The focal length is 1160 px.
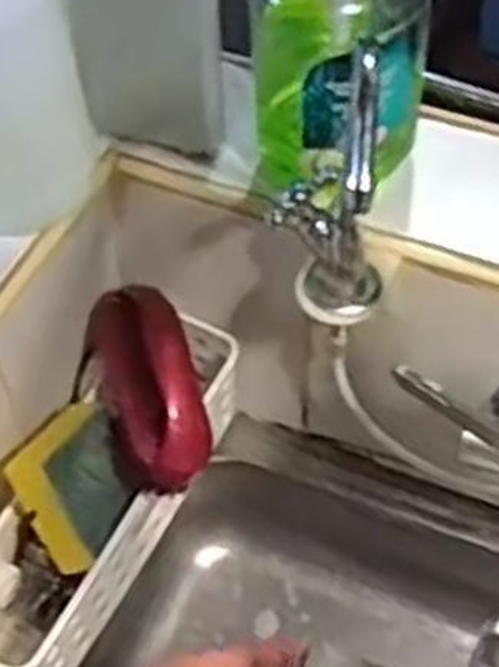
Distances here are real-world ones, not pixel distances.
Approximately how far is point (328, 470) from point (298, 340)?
0.127m

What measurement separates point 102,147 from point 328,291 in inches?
6.82

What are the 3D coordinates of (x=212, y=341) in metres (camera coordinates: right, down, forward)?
(-0.024, 0.006, 0.779)

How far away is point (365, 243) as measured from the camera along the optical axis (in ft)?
2.138

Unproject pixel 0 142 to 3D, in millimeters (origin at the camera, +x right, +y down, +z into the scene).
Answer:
(-126, -97, 605)

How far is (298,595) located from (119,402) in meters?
0.243

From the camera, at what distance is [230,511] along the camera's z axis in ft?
2.803

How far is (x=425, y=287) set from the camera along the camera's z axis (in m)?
0.684

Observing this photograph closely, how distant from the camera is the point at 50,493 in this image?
2.187ft

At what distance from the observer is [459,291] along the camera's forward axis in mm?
686

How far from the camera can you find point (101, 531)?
67.4 centimetres

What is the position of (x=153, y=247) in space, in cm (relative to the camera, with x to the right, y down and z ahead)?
(-6.2, -5.6, 76.9)

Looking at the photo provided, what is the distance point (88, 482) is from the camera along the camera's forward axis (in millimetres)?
682

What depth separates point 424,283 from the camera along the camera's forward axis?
2.239 feet

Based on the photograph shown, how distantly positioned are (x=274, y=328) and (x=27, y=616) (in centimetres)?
23.4

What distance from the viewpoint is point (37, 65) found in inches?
22.86
